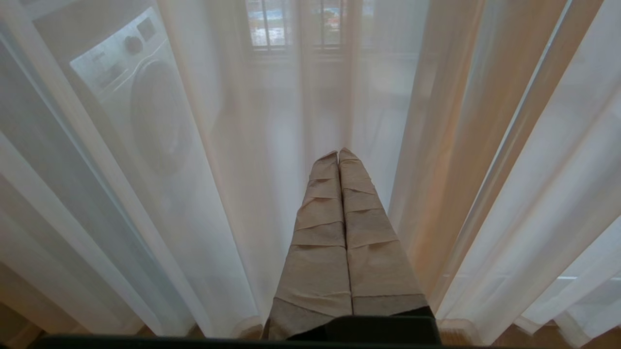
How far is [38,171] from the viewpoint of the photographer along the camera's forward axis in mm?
615

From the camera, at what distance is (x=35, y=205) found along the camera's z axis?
2.149 feet

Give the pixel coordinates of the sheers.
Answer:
(232, 169)

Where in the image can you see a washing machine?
[145, 106]

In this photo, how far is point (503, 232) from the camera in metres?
0.67
